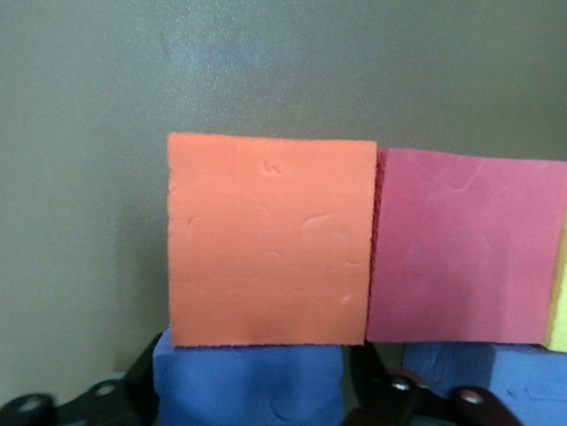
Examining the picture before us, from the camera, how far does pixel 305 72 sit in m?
0.152

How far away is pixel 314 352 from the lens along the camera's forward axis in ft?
0.338

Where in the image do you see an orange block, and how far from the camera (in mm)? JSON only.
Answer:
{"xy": [271, 240], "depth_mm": 95}

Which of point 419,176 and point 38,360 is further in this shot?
point 38,360

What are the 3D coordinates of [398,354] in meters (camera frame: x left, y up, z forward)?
(-0.057, -0.070, 0.171)

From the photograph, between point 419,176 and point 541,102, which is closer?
point 419,176

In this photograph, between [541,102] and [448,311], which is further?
[541,102]

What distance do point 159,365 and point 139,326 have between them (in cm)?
6.7

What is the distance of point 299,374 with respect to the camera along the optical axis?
4.07 inches

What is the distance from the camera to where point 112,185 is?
15.1cm

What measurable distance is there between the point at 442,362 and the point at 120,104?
0.172m

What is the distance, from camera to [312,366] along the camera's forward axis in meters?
0.103

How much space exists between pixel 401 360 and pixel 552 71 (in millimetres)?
158

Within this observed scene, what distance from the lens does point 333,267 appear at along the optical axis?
9.7 cm

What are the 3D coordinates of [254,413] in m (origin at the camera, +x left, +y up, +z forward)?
(0.009, -0.060, 0.103)

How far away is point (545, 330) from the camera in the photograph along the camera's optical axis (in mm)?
106

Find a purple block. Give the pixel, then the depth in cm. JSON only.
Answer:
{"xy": [465, 248], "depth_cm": 9.9}

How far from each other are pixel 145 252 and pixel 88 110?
0.066 m

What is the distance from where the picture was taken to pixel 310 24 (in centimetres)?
15.0
